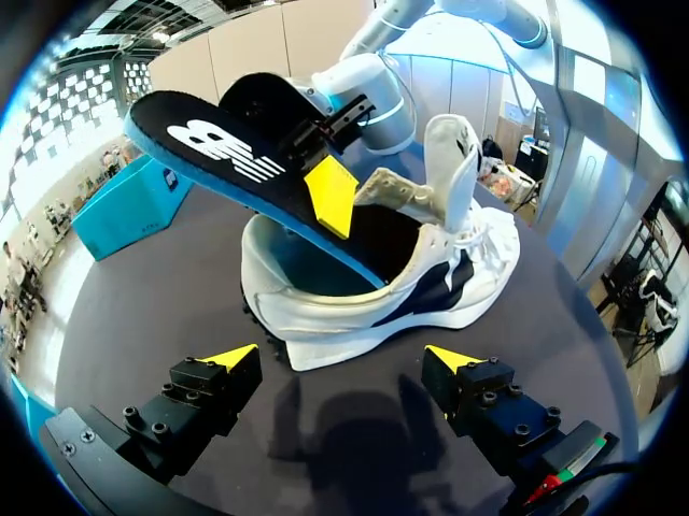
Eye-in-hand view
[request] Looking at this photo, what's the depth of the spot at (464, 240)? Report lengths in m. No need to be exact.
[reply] about 0.15 metres
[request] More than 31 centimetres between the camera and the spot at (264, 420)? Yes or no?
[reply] no
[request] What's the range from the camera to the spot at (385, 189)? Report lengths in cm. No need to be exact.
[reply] about 15 centimetres
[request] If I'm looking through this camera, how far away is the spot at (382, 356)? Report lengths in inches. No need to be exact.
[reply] about 7 inches
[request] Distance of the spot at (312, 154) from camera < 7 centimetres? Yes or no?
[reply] no
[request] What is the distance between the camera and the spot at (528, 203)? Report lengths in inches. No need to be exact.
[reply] about 66 inches
